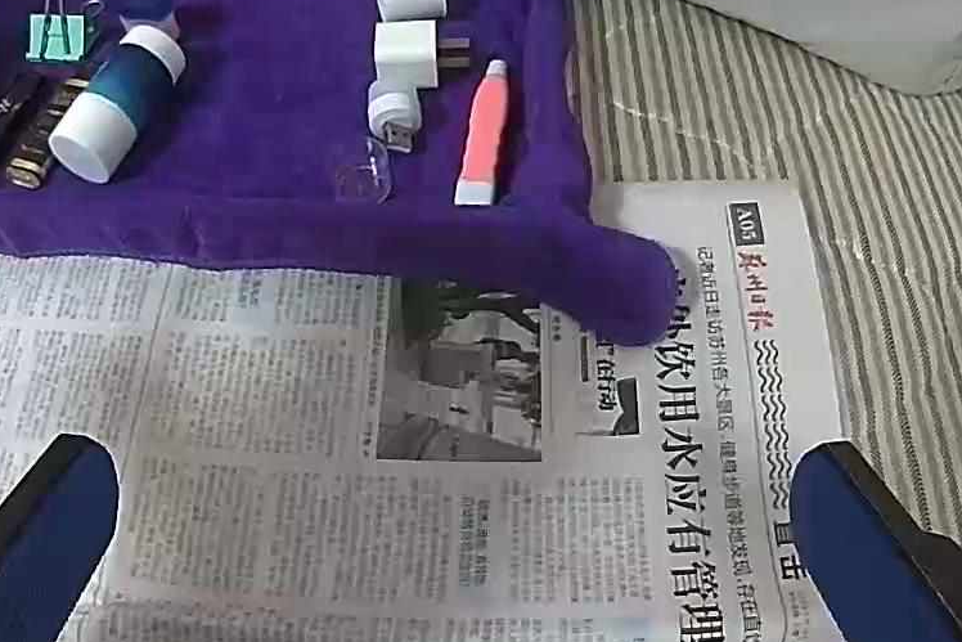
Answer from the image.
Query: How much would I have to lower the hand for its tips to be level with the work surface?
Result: 0.151 metres.
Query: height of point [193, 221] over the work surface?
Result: 0.033 metres.
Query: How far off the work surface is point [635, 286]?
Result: 0.026 metres.
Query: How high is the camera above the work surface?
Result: 0.278 metres.
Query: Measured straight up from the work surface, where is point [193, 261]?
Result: 0.000 metres.
